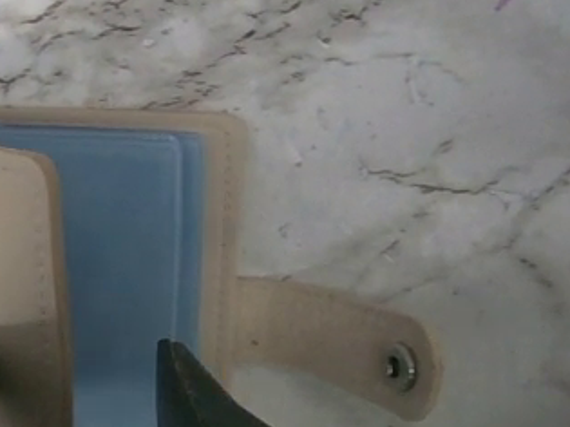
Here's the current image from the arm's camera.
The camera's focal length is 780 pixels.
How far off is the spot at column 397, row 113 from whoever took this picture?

0.187 m.

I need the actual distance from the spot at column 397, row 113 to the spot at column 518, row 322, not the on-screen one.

0.059 m.

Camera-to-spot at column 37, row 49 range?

0.176 m.

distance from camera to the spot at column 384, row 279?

0.197 m.

